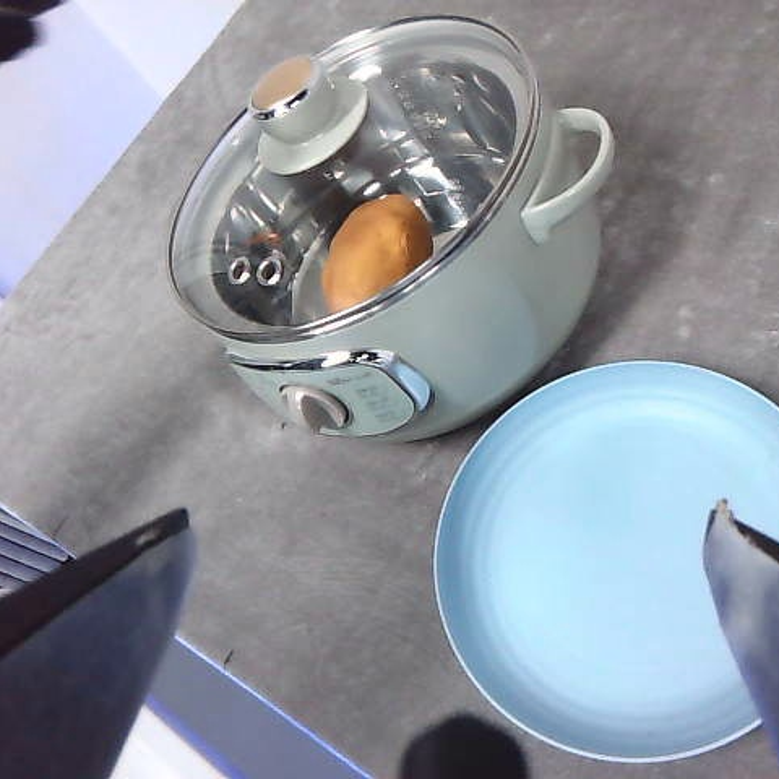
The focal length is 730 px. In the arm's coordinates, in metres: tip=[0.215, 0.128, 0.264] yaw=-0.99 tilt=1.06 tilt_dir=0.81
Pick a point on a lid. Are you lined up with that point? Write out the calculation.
Lid: pixel (416, 109)
Spot straight below the gripper: (656, 765)
Gap right in the image ≈ -0.077 m
Gap up in the image ≈ 0.367 m
Image right, in the arm's axes = (cos(yaw), sin(yaw)) = (cos(-0.99), sin(-0.99)) = (0.549, -0.836)
Image up, in the arm's axes = (-sin(yaw), cos(yaw)) = (0.836, 0.549)
Move = gap right × image right + gap up × image up = -0.077 × (0.549, -0.836) + 0.367 × (0.836, 0.549) = (0.265, 0.266) m
New position = tip + move = (0.215, 0.128) + (0.265, 0.266) = (0.480, 0.394) m
Length of the move = √(0.265² + 0.266²) = 0.375 m
Lined up (within 0.02 m)? 0.375 ≥ 0.02, so no
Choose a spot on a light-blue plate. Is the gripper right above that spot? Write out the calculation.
Light-blue plate: pixel (578, 615)
Spot straight below the gripper: (656, 765)
Gap right in the image ≈ -0.029 m
Gap up in the image ≈ 0.071 m
Image right, in the arm's axes = (cos(yaw), sin(yaw)) = (cos(-0.99), sin(-0.99)) = (0.549, -0.836)
Image up, in the arm's axes = (-sin(yaw), cos(yaw)) = (0.836, 0.549)
Move = gap right × image right + gap up × image up = -0.029 × (0.549, -0.836) + 0.071 × (0.836, 0.549) = (0.043, 0.063) m
New position = tip + move = (0.215, 0.128) + (0.043, 0.063) = (0.258, 0.191) m
Length of the move = √(0.043² + 0.063²) = 0.076 m
Lined up (within 0.02 m)? 0.076 ≥ 0.02, so no
